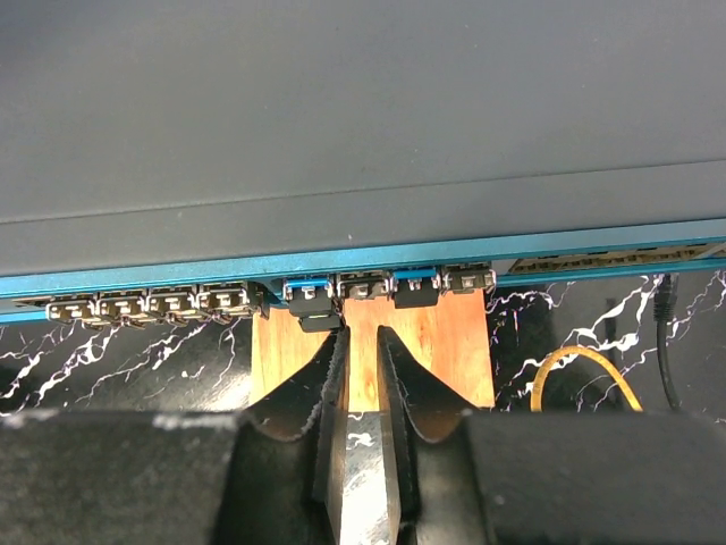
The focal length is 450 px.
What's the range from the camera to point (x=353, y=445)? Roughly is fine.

about 40 centimeters

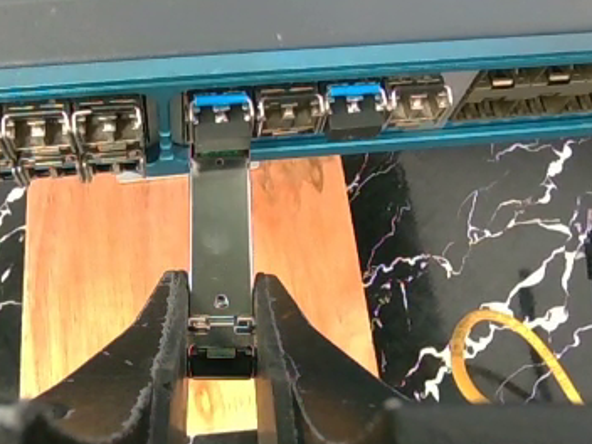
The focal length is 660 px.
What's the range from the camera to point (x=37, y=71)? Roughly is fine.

about 12 centimeters

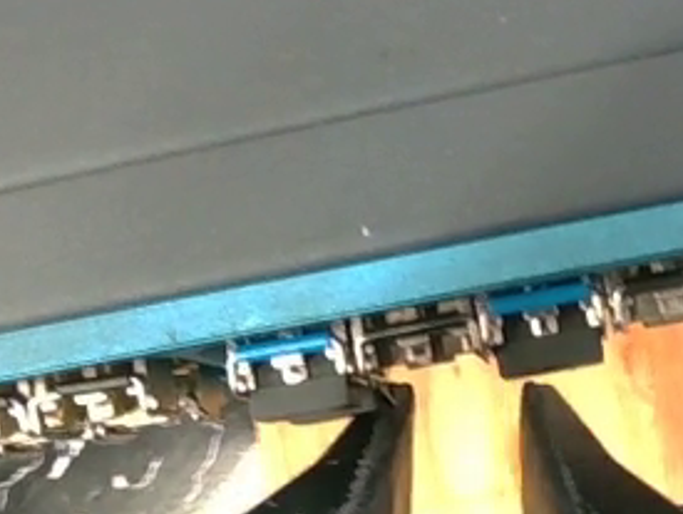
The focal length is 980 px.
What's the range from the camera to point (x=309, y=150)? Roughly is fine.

about 11 centimeters

